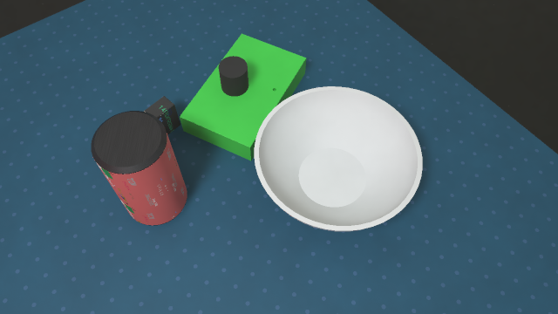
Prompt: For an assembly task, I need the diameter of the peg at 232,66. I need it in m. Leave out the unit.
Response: 0.033

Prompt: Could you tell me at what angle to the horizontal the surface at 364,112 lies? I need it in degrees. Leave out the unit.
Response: 55

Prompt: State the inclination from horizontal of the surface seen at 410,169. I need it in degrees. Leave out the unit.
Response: 62

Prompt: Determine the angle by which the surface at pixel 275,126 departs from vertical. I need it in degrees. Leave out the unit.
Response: 29

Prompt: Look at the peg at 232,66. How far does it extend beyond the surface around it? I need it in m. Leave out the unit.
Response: 0.033

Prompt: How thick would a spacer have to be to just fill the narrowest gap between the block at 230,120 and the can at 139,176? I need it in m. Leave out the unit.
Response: 0.056

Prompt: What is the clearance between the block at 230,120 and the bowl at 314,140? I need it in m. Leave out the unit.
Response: 0.020

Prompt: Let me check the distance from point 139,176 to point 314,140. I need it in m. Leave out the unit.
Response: 0.211

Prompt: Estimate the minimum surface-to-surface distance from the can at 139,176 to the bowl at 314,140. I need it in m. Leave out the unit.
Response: 0.076

